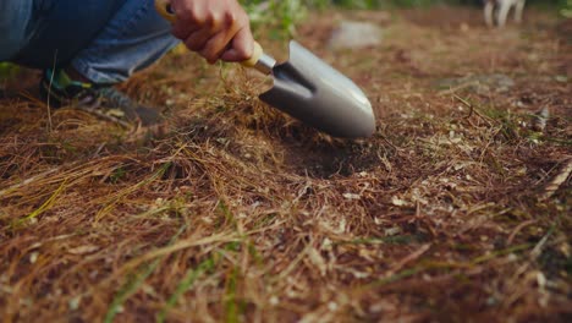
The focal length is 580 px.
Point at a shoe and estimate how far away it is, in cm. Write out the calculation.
Position in the image: (95, 100)
Endpoints: (40, 81), (161, 121)
Apparent size = √((161 - 40)² + (121 - 81)²) = 127 px
Physical size ≈ 24.0 cm
Depth = focal length × physical size / apparent size = 580 × 24.0 / 127 = 109.6 cm
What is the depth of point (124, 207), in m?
0.793
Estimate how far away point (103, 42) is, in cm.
100.5
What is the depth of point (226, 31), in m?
0.786
